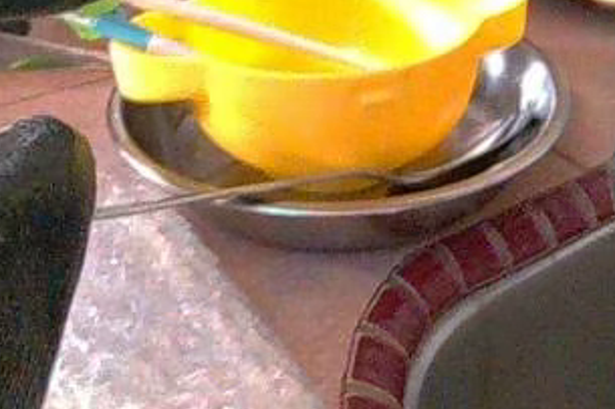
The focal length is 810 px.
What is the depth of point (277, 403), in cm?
18.3
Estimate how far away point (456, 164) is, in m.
0.26
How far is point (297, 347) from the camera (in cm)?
22.0
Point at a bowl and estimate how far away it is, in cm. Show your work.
Pixel: (291, 113)
Endpoints: (113, 69), (476, 69)
Apparent size = 476 − 113 = 363 px
Physical size ≈ 11.7 cm
Depth = focal length × physical size / apparent size = 810 × 11.7 / 363 = 26.1 cm
